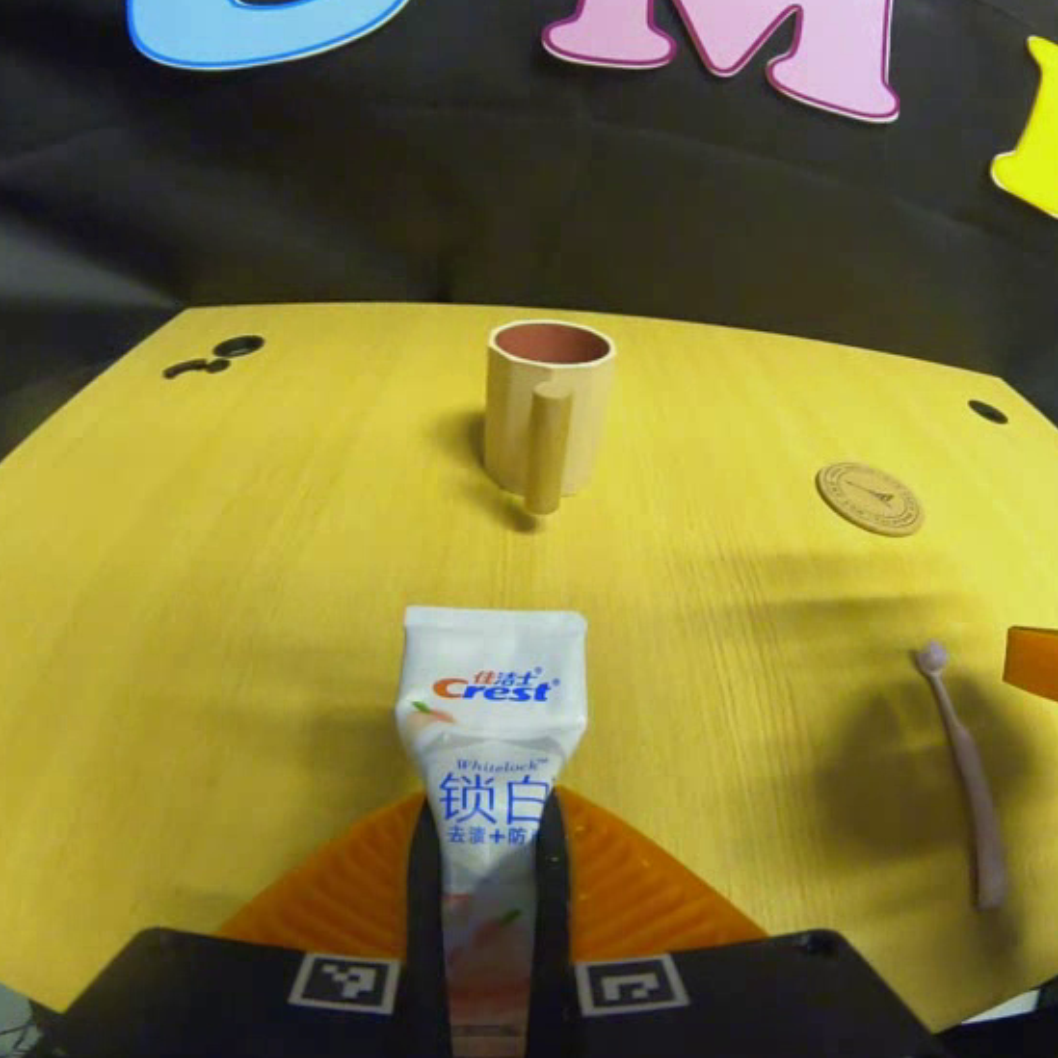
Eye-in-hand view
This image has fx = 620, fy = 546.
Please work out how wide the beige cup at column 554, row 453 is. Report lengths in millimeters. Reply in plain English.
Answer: The beige cup at column 554, row 453 has a width of 69 millimeters.
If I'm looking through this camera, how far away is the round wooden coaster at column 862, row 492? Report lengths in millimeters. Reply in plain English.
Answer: From the lens, the round wooden coaster at column 862, row 492 is about 407 millimeters away.
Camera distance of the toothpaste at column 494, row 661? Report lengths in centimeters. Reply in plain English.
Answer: From where the picture was taken, the toothpaste at column 494, row 661 is about 15 centimeters away.
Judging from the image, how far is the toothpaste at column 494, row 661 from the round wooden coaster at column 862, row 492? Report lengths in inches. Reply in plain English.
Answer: Straight-line distance, the toothpaste at column 494, row 661 to the round wooden coaster at column 862, row 492: 15 inches.
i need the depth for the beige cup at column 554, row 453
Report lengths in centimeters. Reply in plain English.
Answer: The estimated depth of the beige cup at column 554, row 453 from the camera is 33 centimeters.
